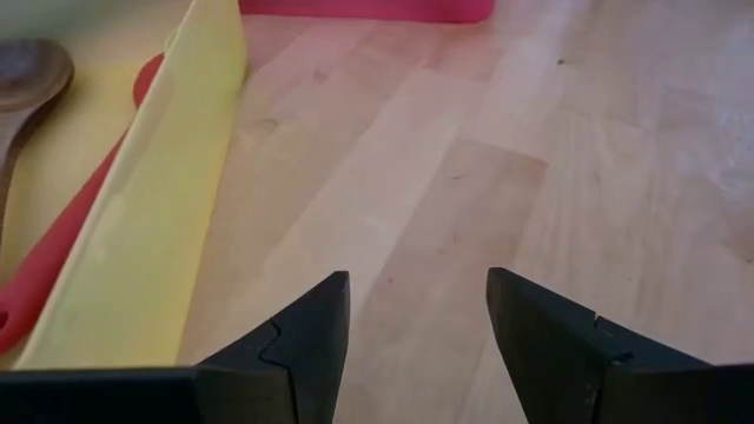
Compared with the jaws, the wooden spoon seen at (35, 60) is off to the left.
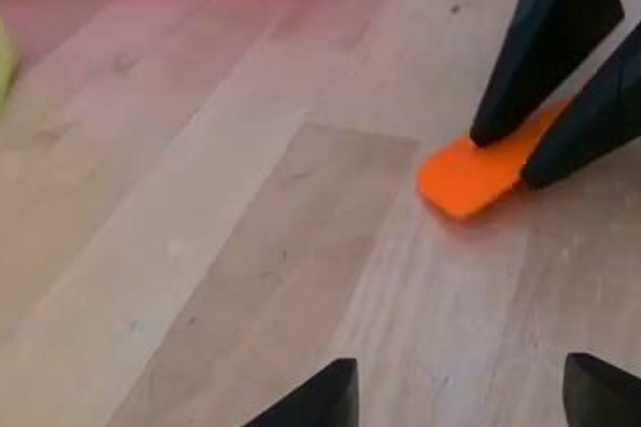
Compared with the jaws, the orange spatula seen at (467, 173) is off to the right.
